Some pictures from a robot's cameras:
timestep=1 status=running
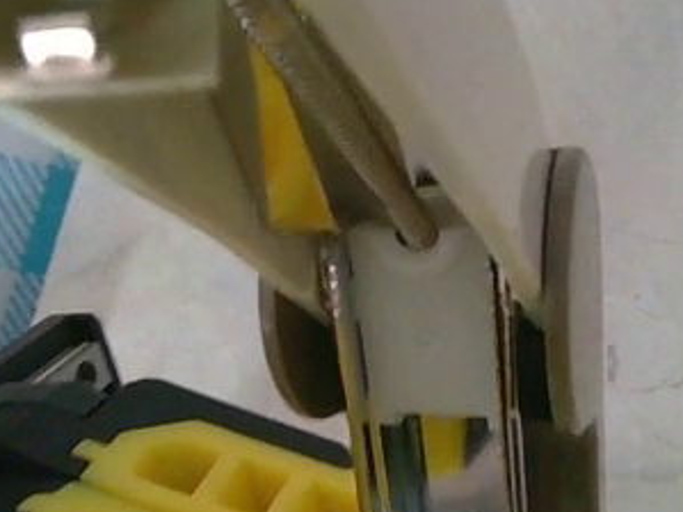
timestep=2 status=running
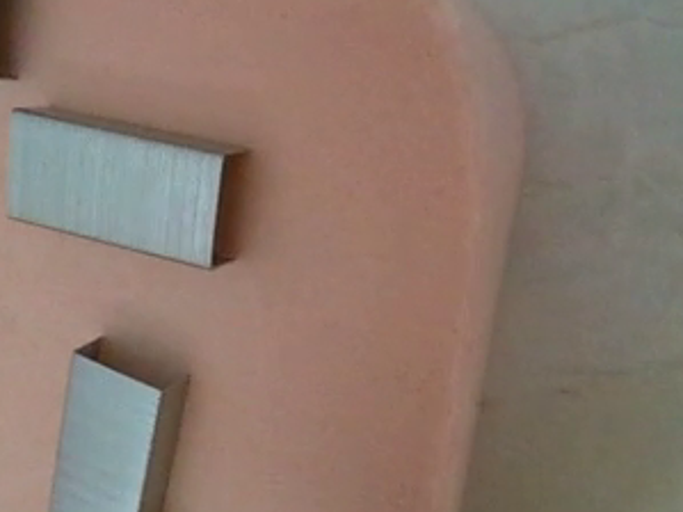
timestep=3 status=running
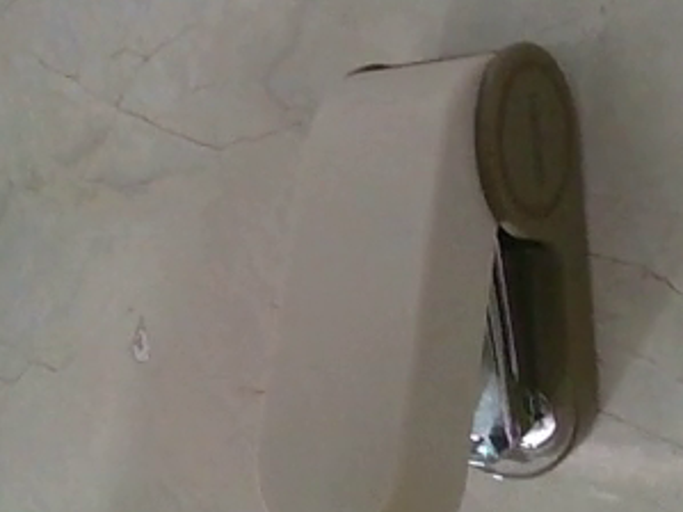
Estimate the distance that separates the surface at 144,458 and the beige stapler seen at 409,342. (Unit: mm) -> 123 millimetres
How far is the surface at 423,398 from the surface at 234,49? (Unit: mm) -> 85 millimetres
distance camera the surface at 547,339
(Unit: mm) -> 130 millimetres
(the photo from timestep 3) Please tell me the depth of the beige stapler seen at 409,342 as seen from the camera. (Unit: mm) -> 109 millimetres
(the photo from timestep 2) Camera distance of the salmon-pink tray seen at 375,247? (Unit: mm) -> 91 millimetres
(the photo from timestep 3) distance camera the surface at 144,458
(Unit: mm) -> 213 millimetres
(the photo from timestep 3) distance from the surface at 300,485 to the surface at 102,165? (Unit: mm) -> 111 millimetres
